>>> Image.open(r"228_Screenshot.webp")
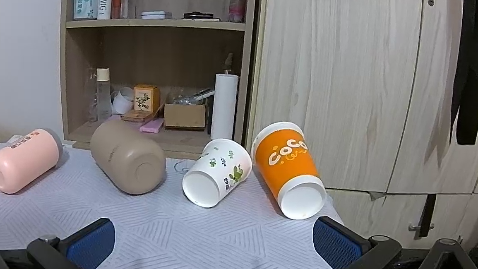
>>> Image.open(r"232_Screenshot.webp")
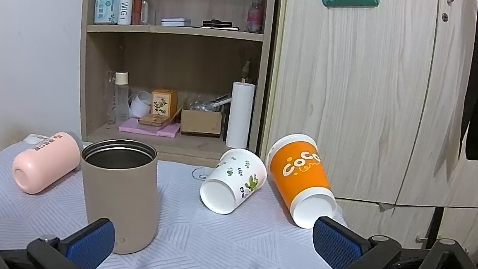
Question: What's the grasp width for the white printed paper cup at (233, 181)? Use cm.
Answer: 6.0 cm

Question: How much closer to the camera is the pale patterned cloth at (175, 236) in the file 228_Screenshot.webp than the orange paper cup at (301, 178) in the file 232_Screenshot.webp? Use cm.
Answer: 7.2 cm

